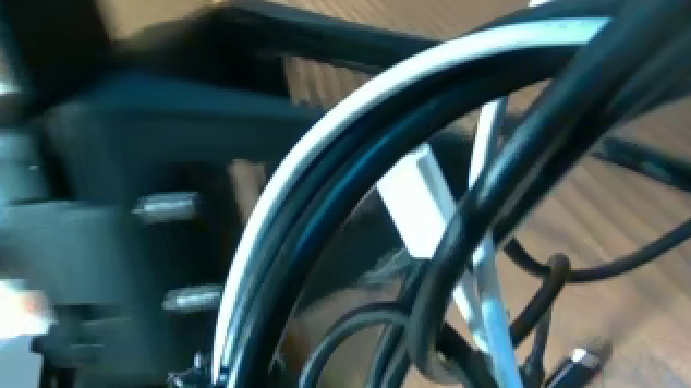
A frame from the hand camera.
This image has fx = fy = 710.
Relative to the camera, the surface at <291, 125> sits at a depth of 14.0 centimetres.
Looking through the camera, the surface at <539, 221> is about 35.0 centimetres away.
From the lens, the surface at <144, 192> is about 13.9 centimetres away.
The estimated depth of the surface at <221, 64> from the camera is 20.0 centimetres.
